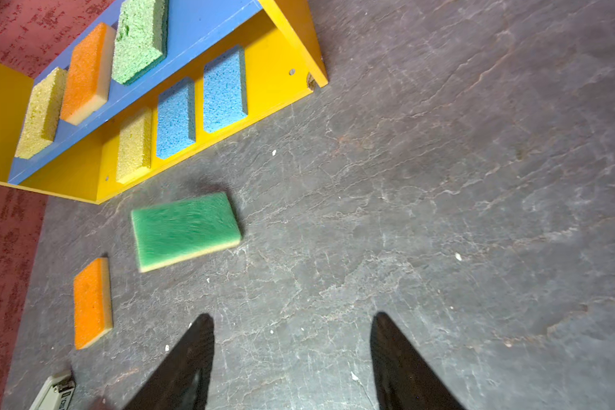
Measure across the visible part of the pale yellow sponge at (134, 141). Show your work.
True size ≈ 12.1 cm
Opposite edges: (132, 180), (136, 114)
Size in pixels = √((136 − 132)² + (180 − 114)²) = 66 px
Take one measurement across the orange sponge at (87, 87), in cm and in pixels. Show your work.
True size ≈ 12.7 cm
Opposite edges: (80, 123), (100, 23)
Size in pixels = √((100 − 80)² + (123 − 23)²) = 102 px
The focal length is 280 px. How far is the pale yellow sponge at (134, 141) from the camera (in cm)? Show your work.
Depth = focal length × true size ÷ size in pixels = 280 × 12.1 ÷ 66 = 51.3 cm
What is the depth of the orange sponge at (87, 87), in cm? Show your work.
Depth = focal length × true size ÷ size in pixels = 280 × 12.7 ÷ 102 = 34.9 cm
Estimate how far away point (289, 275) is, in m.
0.318
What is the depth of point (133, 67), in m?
0.303
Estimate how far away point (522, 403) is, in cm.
20.1
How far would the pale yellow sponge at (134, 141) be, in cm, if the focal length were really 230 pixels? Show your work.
Depth = focal length × true size ÷ size in pixels = 230 × 12.1 ÷ 66 = 42.2 cm
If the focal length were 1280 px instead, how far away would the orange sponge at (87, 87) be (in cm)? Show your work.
Depth = focal length × true size ÷ size in pixels = 1280 × 12.7 ÷ 102 = 159.4 cm
